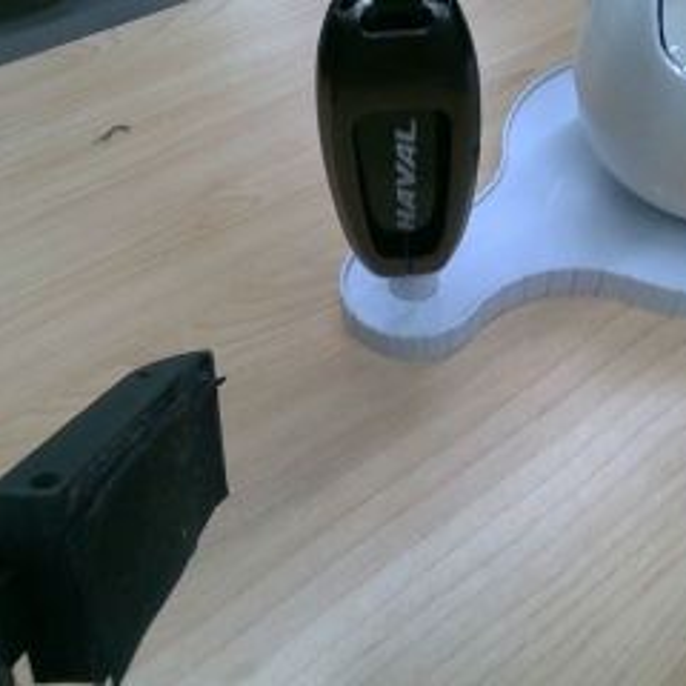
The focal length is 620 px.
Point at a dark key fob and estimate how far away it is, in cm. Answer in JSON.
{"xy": [395, 75], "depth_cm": 14.3}
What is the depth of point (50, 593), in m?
0.061
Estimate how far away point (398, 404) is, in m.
0.228
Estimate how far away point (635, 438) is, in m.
0.219
